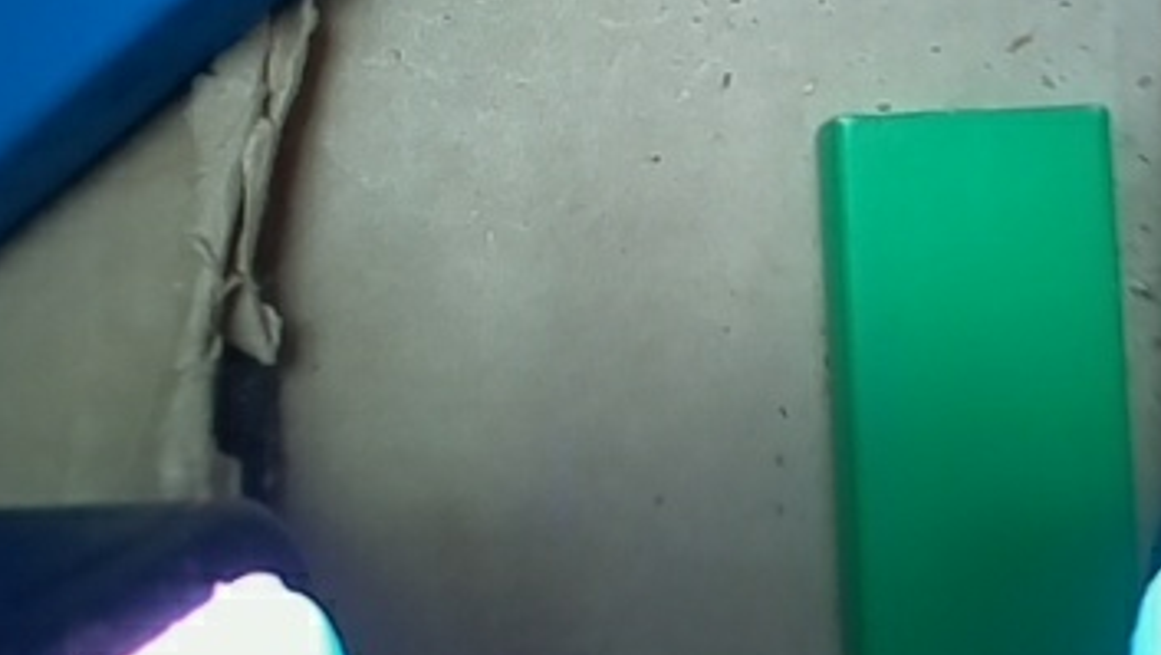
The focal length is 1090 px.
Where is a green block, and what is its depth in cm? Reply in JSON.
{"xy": [978, 393], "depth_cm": 11.5}
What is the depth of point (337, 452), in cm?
12.7
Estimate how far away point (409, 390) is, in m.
0.128
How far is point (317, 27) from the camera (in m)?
0.129
